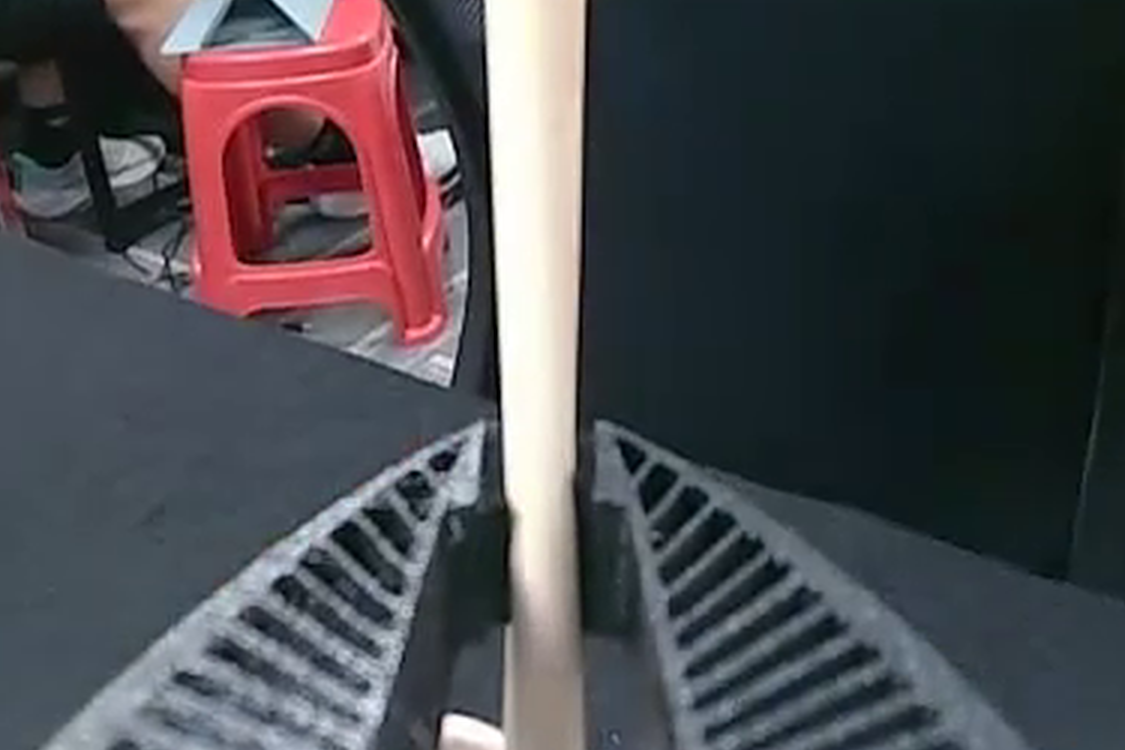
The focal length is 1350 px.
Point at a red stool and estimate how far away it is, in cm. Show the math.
Position in the image: (340, 76)
Edges: (190, 181), (420, 163)
Size in the image = √((420 - 190)² + (181 - 163)²) = 231 px
Physical size ≈ 27.0 cm
Distance = focal length · physical size / size in the image = 1350 · 27.0 / 231 = 157.8 cm
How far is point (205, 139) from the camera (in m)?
1.570
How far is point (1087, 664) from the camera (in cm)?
35.1
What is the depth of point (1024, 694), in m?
0.344
